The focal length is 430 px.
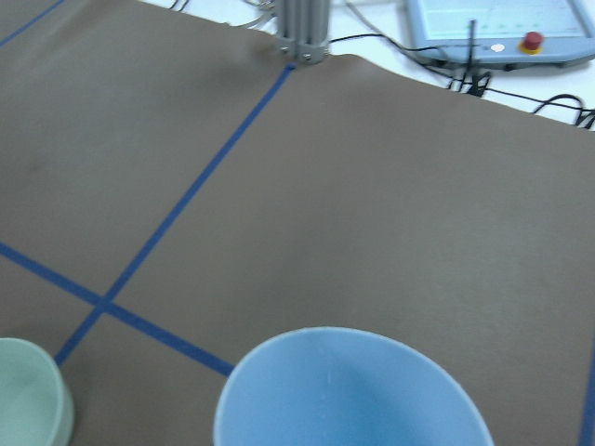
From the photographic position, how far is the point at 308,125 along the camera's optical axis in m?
0.497

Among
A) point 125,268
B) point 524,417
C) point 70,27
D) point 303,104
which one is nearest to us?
point 524,417

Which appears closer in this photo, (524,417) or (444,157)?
(524,417)

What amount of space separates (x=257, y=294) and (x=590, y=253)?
309 mm

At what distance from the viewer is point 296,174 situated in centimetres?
45.8

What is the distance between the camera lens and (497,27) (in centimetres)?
71.2

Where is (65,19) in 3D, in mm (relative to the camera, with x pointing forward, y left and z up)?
(640, 348, 304)

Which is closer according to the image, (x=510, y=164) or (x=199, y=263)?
(x=199, y=263)

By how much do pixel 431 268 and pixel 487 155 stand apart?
0.159m

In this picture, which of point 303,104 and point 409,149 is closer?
point 409,149

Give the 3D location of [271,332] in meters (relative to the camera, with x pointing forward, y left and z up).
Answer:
(0.362, 0.023, -0.094)

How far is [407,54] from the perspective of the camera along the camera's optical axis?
28.18 inches

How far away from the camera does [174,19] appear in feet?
2.068

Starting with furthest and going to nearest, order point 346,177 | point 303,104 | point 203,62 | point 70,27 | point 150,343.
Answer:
point 70,27 > point 203,62 > point 303,104 > point 346,177 > point 150,343

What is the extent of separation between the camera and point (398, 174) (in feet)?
1.486

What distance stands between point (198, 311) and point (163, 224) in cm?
10.4

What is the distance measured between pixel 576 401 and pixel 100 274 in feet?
1.349

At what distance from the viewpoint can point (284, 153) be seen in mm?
475

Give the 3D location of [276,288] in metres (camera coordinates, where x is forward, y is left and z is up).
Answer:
(0.385, 0.019, -0.060)

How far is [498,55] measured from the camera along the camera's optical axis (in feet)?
2.200

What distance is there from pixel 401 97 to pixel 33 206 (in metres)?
0.427

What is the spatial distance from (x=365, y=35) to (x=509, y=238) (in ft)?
1.605

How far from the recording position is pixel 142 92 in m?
0.541
